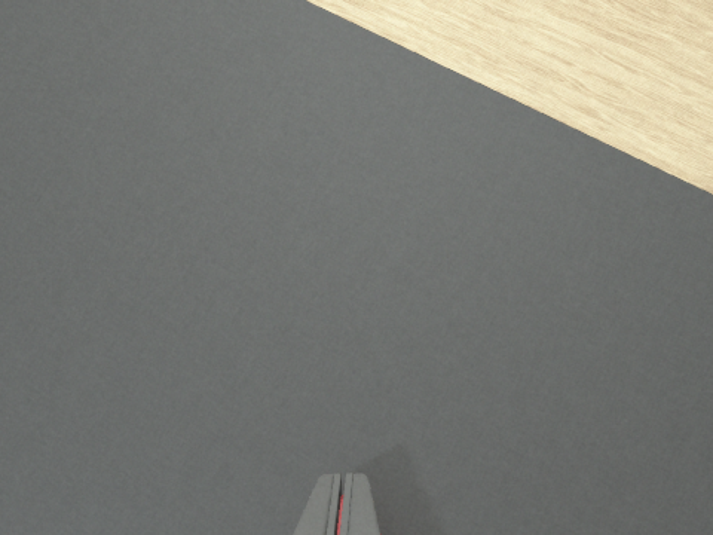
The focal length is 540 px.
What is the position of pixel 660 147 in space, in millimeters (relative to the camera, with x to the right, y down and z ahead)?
(769, -303, 1327)

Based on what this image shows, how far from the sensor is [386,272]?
1.433 ft

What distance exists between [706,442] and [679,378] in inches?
1.87

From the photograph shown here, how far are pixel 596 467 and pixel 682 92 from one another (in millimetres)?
1299

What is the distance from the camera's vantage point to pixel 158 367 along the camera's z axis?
1.498 feet

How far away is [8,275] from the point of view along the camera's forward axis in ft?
1.617

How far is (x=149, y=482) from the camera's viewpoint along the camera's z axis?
1.453 feet

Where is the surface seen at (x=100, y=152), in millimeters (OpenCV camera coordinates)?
(-230, -104, 497)

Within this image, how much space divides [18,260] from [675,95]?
1.466 m

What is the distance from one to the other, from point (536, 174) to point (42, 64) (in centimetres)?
46.5

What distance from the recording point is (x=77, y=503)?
0.450m

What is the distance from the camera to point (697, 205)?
0.404 metres

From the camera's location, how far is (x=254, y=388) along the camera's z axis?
0.440 m

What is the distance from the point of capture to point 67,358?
471 mm

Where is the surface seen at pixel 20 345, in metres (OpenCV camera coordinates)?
(-0.290, 0.067, 0.480)

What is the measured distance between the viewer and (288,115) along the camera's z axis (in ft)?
1.550
